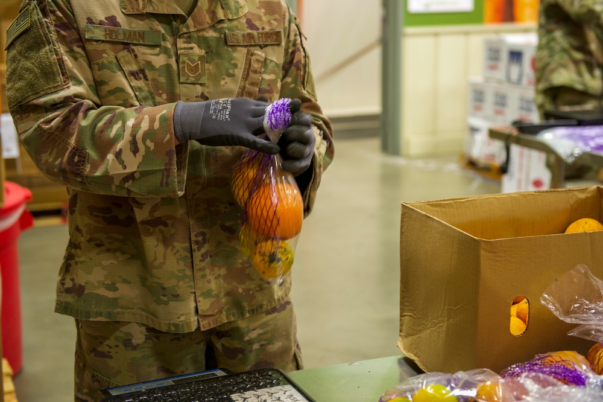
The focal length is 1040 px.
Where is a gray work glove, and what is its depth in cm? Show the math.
Location: (223, 123)
Opposite edges: (173, 117), (278, 147)
Size in the image = sqrt((278 - 173)**2 + (147 - 117)**2) = 109 px
True size ~ 16.8 cm
Depth = focal length * true size / size in the image = 1040 * 16.8 / 109 = 160.3 cm
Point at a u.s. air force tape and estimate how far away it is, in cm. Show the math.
Location: (254, 38)
Opposite edges: (226, 38), (282, 37)
Size in the image = sqrt((282 - 226)**2 + (38 - 37)**2) = 56 px
True size ~ 9.8 cm
Depth = focal length * true size / size in the image = 1040 * 9.8 / 56 = 182.0 cm
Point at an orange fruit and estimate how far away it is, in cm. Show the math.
Location: (276, 210)
Opposite edges: (251, 195), (301, 226)
Size in the image = sqrt((301 - 251)**2 + (226 - 195)**2) = 59 px
True size ~ 9.2 cm
Depth = focal length * true size / size in the image = 1040 * 9.2 / 59 = 162.2 cm
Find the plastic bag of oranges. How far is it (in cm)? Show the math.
Location: (269, 203)
Opposite edges: (269, 105), (271, 281)
Size in the image = sqrt((271 - 269)**2 + (281 - 105)**2) = 176 px
True size ~ 27.4 cm
Depth = focal length * true size / size in the image = 1040 * 27.4 / 176 = 161.9 cm
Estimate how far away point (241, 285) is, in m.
1.834
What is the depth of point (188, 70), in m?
1.761
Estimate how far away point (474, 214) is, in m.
1.676
